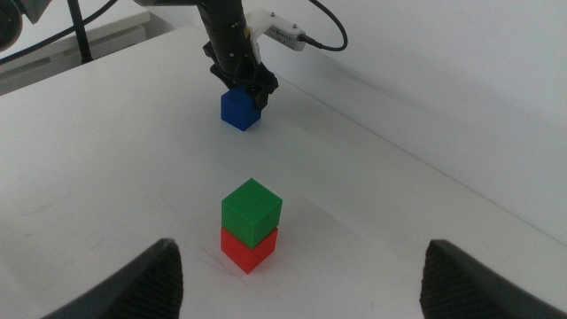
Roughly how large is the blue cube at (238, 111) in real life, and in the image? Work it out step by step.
True size ≈ 7.1 cm
Endpoints: (226, 93), (248, 126)
Apparent size = √((248 - 226)² + (126 - 93)²) = 40 px
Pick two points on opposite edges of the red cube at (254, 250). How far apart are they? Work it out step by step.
True size ≈ 6.8 cm
Endpoints: (221, 250), (274, 250)
Apparent size = 274 - 221 = 53 px
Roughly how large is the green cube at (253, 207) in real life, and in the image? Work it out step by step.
True size ≈ 6.9 cm
Endpoints: (232, 234), (267, 190)
Apparent size = √((267 - 232)² + (234 - 190)²) = 56 px
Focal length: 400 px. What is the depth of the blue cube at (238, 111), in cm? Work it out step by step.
Depth = focal length × true size / apparent size = 400 × 7.1 / 40 = 71.0 cm
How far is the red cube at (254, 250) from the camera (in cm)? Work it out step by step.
Depth = focal length × true size / apparent size = 400 × 6.8 / 53 = 51.3 cm
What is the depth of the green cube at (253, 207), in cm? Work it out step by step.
Depth = focal length × true size / apparent size = 400 × 6.9 / 56 = 49.3 cm
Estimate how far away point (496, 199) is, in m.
0.658
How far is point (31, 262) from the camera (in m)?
0.492
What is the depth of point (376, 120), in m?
0.733
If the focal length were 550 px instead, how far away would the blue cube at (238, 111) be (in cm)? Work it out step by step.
Depth = focal length × true size / apparent size = 550 × 7.1 / 40 = 97.6 cm
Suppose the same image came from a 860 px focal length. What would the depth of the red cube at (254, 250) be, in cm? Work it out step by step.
Depth = focal length × true size / apparent size = 860 × 6.8 / 53 = 110.3 cm
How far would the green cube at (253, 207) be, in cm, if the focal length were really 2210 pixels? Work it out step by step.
Depth = focal length × true size / apparent size = 2210 × 6.9 / 56 = 272.3 cm
